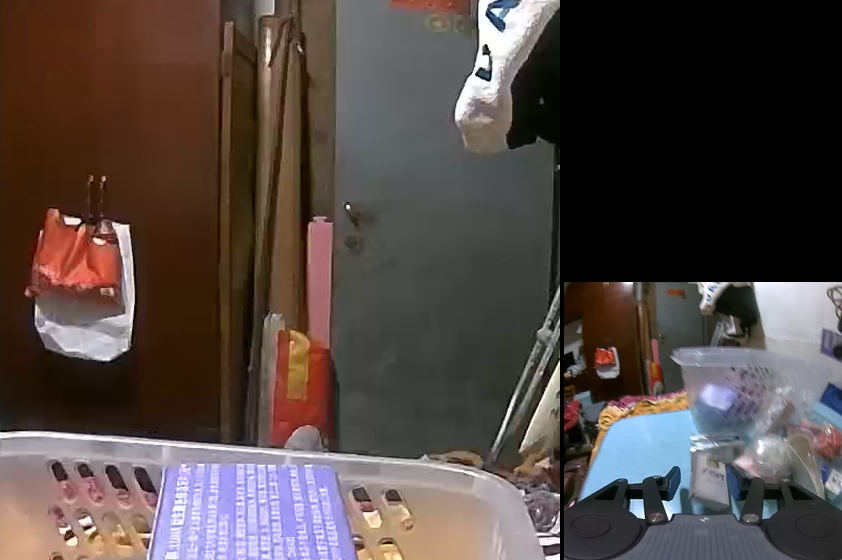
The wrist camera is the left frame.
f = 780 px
Comparing point (348, 253) with point (378, 496), the object at greater depth is point (348, 253).
Comparing point (351, 482) with point (351, 141), the object at greater depth is point (351, 141).
Comparing point (430, 557) with point (439, 14), the object at greater depth is point (439, 14).
The distance from the camera to point (453, 355) is 271 cm.
The vector from point (453, 355) to point (348, 253) has a length of 51 cm.
